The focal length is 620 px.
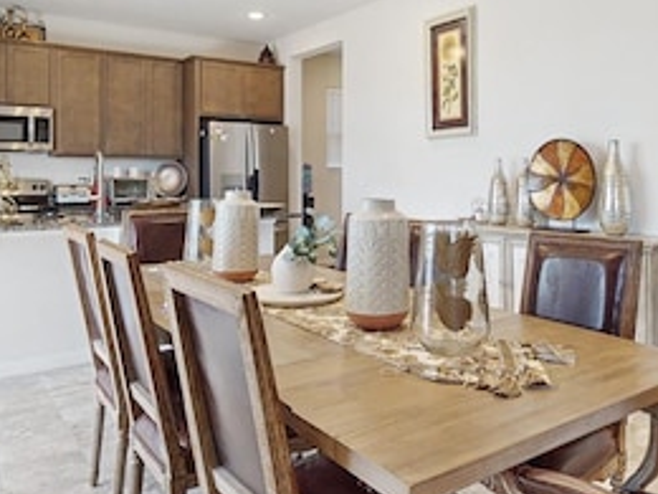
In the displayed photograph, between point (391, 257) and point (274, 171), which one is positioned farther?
point (274, 171)

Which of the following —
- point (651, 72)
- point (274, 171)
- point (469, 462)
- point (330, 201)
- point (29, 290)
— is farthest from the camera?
point (330, 201)

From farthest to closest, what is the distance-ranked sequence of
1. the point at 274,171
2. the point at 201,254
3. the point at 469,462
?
the point at 274,171 > the point at 201,254 > the point at 469,462

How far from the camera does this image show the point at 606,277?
1831 millimetres

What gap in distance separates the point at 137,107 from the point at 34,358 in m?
2.88

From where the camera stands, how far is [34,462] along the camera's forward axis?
2.75m

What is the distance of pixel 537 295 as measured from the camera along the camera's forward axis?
2061 millimetres

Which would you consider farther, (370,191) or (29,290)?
(370,191)

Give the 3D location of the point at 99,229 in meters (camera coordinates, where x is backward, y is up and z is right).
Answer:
(-4.06, 0.14, -1.42)

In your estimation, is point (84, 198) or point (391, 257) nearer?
point (391, 257)

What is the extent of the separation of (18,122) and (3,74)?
417mm

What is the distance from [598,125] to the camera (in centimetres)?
338

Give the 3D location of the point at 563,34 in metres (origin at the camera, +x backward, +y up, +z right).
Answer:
(-3.50, 1.28, 1.41)

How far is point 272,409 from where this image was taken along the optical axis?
1.08 meters

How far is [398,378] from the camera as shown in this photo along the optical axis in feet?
4.47

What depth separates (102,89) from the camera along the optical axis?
5785 mm

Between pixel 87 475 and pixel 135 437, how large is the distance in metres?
0.76

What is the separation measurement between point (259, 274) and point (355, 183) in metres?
3.03

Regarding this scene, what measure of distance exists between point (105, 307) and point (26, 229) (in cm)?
204

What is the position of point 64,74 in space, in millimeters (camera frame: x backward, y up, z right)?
(-5598, 1561, -2330)

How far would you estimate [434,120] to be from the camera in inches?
176

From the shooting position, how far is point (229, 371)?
1.18 meters

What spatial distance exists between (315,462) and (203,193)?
15.5 ft
